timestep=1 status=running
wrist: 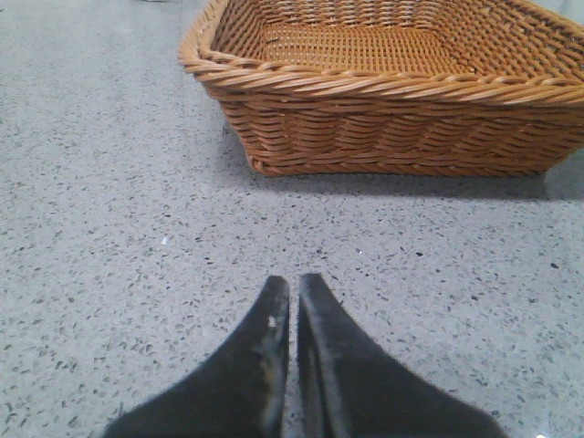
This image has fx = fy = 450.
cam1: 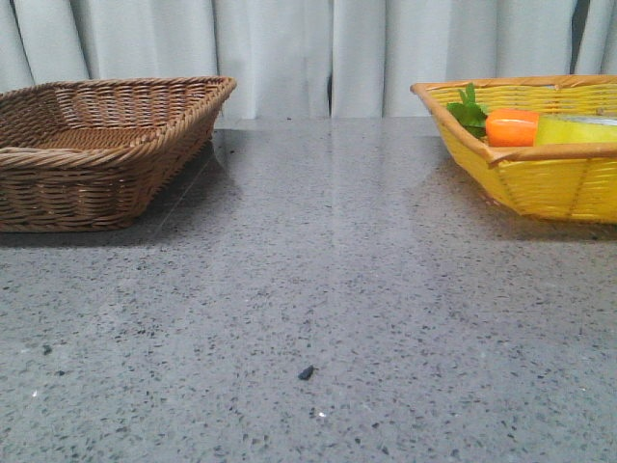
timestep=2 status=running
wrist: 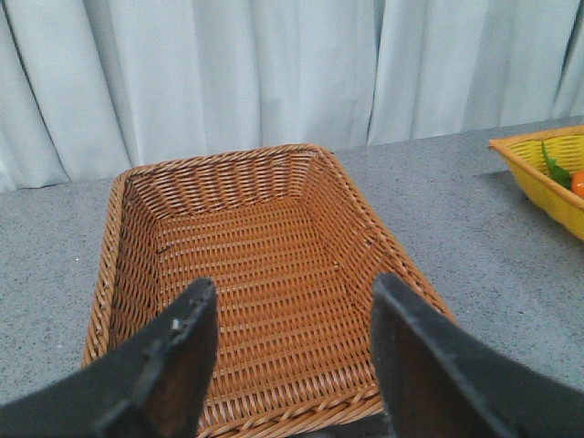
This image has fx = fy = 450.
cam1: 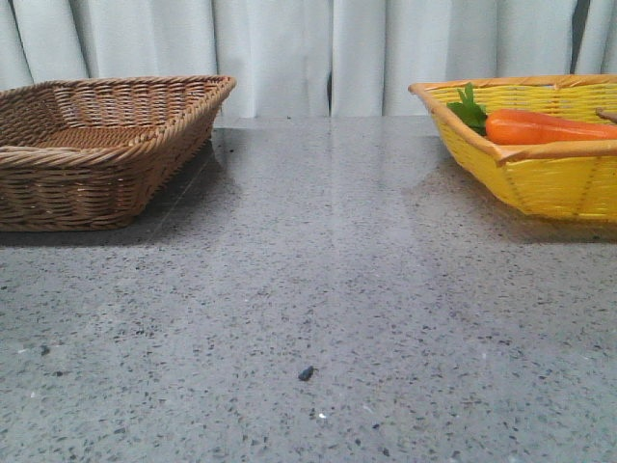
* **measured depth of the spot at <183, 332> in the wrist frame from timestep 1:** 0.164 m
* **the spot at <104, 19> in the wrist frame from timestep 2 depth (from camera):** 0.509 m
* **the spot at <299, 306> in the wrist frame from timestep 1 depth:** 0.103 m
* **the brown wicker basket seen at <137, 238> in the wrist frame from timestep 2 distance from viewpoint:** 0.436 m
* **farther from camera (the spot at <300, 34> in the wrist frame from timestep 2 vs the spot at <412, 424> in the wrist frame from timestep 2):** The spot at <300, 34> in the wrist frame from timestep 2
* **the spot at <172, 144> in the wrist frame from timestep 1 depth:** 0.274 m
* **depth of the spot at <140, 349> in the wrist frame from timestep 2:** 0.070 m
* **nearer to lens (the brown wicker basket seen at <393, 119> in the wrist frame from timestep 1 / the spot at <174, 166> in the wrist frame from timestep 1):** The brown wicker basket seen at <393, 119> in the wrist frame from timestep 1
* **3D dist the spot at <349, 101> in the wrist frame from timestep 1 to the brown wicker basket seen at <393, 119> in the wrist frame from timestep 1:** 0.023 m
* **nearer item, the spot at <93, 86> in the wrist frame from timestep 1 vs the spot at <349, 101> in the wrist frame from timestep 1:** The spot at <349, 101> in the wrist frame from timestep 1
